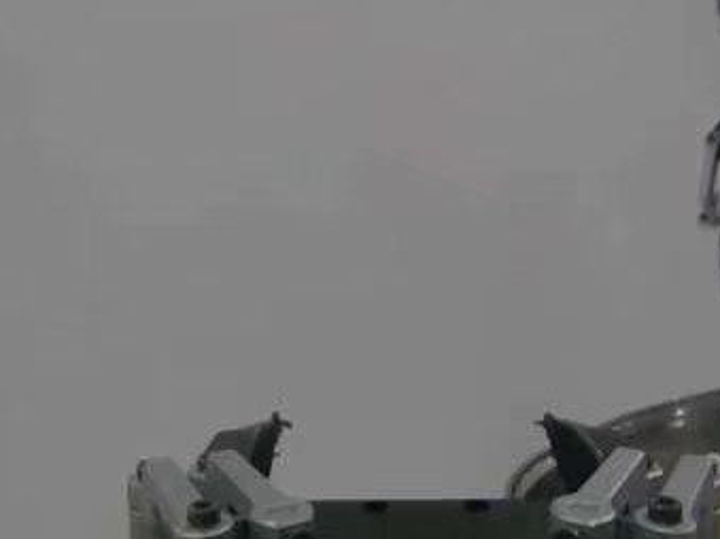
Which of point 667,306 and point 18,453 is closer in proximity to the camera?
point 18,453

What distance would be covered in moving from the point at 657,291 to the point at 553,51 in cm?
25.3

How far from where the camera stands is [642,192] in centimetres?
67.6

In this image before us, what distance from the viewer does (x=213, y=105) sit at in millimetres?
606

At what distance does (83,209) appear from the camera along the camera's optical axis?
0.586 metres

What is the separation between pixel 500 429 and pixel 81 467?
0.362 m

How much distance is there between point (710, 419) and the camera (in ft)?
1.459

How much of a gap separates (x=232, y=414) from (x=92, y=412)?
0.375 feet

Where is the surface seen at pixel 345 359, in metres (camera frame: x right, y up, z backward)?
(-0.013, -0.079, -0.616)

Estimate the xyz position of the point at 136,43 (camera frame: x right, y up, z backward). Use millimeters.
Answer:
(-190, 192, -597)

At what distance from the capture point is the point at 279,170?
0.614 m

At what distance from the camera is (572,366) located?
0.651m

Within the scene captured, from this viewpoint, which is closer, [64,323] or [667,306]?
[64,323]

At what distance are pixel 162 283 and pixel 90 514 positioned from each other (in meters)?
0.199

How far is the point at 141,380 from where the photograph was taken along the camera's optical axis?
58.9cm

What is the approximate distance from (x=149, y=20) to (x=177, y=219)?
0.172m

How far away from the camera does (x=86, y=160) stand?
58.7cm

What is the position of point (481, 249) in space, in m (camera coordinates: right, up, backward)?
(0.112, 0.019, -0.643)

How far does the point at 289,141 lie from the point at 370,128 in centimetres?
7.4

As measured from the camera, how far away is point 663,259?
675 mm
